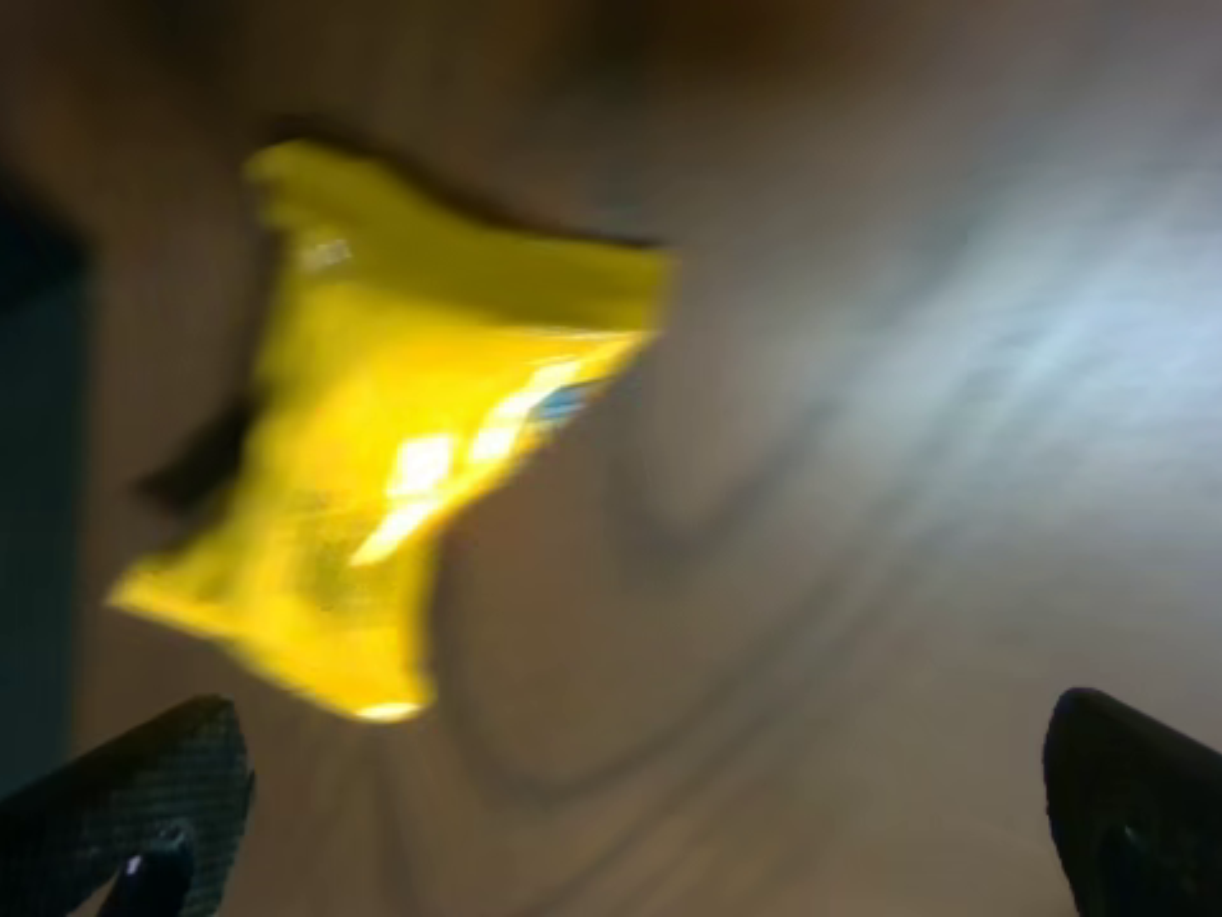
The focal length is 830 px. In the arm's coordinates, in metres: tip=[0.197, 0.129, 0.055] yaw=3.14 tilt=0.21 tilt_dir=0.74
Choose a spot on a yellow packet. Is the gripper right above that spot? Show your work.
Yellow packet: pixel (456, 327)
Going straight down, the gripper lands at: (695, 441)
Offset right in the image ≈ -0.033 m
Offset up in the image ≈ 0.031 m
Image right, in the arm's axes = (cos(yaw), sin(yaw)) = (cos(3.14), sin(3.14)) = (-1.000, 0.002)
Image up, in the arm's axes = (-sin(yaw), cos(yaw)) = (-0.002, -1.000)
Move = offset right * image right + offset up * image up = -0.033 * (-1.000, 0.002) + 0.031 * (-0.002, -1.000) = (0.033, -0.031) m
Goal = tip + move = (0.197, 0.129) + (0.033, -0.031) = (0.230, 0.098) m
Length of the move = sqrt(0.033^2 + (-0.031)^2) = 0.045 m
Lined up (within 0.02 m)? 0.045 >= 0.02, so no
